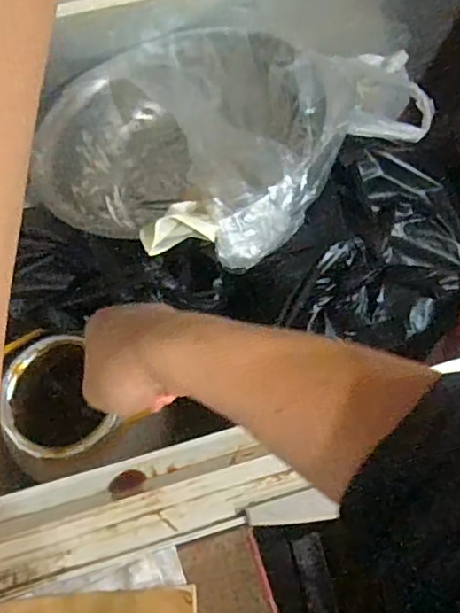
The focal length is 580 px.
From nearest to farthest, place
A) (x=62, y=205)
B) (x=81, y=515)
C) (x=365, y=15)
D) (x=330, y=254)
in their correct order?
1. (x=81, y=515)
2. (x=330, y=254)
3. (x=62, y=205)
4. (x=365, y=15)

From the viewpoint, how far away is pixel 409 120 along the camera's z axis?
0.744 m

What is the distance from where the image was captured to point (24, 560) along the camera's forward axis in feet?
1.432

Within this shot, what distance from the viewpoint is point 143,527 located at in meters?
0.444

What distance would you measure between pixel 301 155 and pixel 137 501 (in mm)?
350

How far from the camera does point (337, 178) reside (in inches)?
25.48

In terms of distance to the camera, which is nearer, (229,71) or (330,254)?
(330,254)

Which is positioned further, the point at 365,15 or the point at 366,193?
the point at 365,15

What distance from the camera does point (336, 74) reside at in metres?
0.626

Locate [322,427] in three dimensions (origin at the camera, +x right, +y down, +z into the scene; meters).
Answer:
(0.043, 0.056, 0.267)

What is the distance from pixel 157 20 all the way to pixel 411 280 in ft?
1.444

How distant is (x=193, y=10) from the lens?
726 millimetres

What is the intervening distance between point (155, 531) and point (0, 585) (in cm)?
11.7

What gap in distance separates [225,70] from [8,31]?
0.642 meters

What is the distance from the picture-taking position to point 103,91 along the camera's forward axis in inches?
28.94

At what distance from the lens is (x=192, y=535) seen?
1.471ft

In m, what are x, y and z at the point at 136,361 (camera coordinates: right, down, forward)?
(-0.053, 0.031, 0.330)

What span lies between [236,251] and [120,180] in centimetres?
27.0

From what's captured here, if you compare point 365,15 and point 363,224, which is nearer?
point 363,224

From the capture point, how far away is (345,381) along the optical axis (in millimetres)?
269

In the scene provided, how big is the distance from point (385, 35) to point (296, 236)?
0.449 m

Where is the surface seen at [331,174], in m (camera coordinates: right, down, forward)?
(0.112, -0.146, 0.644)

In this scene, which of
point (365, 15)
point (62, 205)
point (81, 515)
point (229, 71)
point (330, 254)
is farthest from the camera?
point (365, 15)
